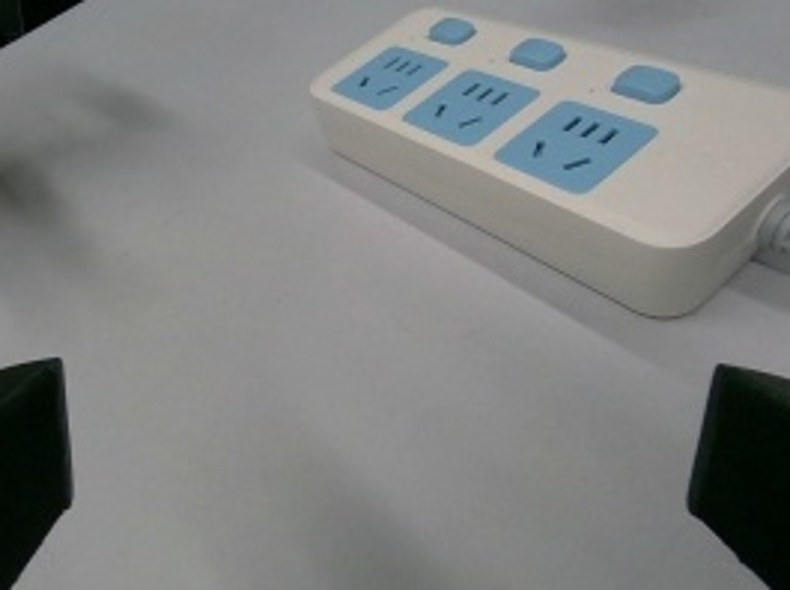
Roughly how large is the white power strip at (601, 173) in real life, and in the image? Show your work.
Actual size ≈ 15.7 cm
Opposite edges: (316, 104), (765, 214)
Size in the image = √((765 − 316)² + (214 − 104)²) = 462 px
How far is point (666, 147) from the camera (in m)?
0.178
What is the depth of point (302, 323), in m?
0.221
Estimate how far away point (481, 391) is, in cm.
18.2
